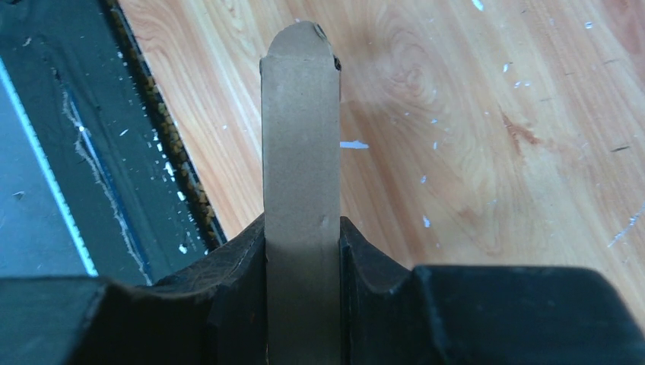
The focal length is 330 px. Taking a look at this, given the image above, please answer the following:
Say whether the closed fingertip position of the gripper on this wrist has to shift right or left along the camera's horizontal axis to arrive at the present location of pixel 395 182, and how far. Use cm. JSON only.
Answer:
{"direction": "right", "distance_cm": 5.3}

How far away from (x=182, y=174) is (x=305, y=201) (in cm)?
18.0

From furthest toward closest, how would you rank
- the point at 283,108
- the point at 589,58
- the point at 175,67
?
the point at 175,67 > the point at 589,58 > the point at 283,108

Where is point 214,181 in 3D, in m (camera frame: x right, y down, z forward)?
(-0.078, 0.001, 0.241)

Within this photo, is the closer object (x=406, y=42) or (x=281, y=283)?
(x=281, y=283)

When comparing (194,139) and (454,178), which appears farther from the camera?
(194,139)

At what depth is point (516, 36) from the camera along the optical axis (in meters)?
0.17

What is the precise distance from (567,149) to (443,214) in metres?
0.07

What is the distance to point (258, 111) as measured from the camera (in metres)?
0.23

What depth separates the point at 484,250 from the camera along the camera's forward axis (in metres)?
0.19

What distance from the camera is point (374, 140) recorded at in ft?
0.66

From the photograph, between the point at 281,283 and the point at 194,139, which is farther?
the point at 194,139

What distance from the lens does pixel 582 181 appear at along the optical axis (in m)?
0.17

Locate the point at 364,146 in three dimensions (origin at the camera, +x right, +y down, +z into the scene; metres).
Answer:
(0.028, -0.021, 0.204)

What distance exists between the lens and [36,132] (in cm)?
28.4

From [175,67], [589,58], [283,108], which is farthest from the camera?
[175,67]

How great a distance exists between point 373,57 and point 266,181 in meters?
0.13

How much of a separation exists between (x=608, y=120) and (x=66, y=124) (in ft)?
1.24

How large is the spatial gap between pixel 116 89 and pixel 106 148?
0.05 m

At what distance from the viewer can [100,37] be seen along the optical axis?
25.5cm

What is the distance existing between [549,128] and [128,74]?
28.9cm

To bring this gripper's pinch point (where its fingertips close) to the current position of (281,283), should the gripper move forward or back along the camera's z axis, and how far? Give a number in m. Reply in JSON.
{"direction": "back", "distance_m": 0.042}

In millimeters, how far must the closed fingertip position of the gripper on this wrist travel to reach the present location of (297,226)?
43

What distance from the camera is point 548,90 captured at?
0.17 m

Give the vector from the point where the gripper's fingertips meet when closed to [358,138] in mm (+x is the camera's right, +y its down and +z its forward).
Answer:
(31, -44, 55)

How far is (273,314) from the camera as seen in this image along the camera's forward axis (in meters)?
0.11

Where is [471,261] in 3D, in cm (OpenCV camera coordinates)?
(9.1, 4.9, 19.4)
